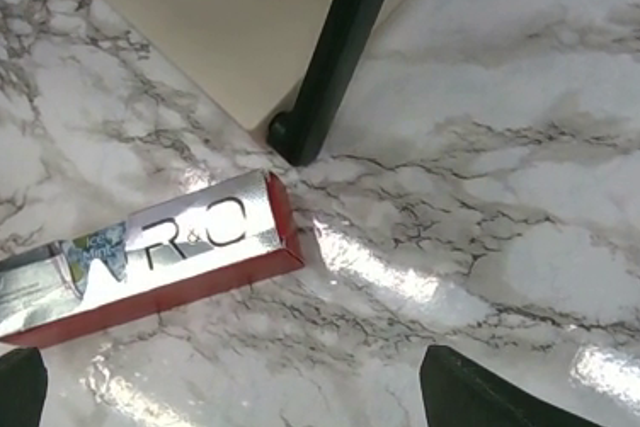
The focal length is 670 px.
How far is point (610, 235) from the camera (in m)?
0.325
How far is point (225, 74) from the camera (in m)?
0.385
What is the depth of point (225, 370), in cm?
38.4
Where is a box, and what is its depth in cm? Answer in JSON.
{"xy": [223, 237], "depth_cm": 35.0}
